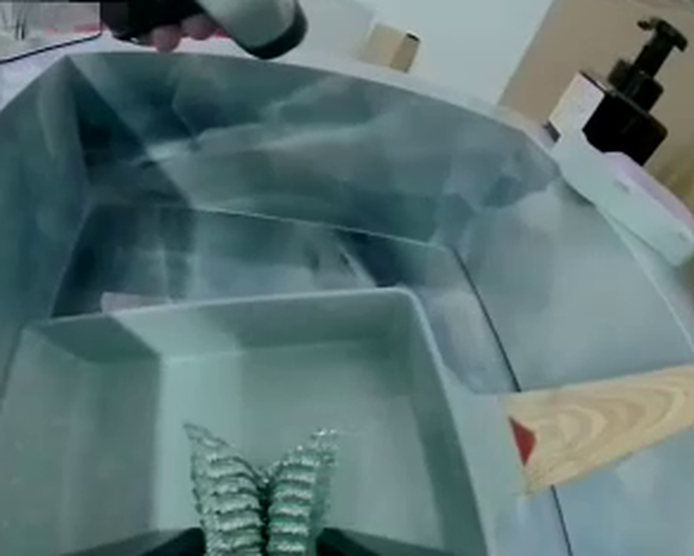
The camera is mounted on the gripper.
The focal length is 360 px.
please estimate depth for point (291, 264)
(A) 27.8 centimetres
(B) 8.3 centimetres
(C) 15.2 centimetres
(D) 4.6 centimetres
A
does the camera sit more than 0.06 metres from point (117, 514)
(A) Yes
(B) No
A
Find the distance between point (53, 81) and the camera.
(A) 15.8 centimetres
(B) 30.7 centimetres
A
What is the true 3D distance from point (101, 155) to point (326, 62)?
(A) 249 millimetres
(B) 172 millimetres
B
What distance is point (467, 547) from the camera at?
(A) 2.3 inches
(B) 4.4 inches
B
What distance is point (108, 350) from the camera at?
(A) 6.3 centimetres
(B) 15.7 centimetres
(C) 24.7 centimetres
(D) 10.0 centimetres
B
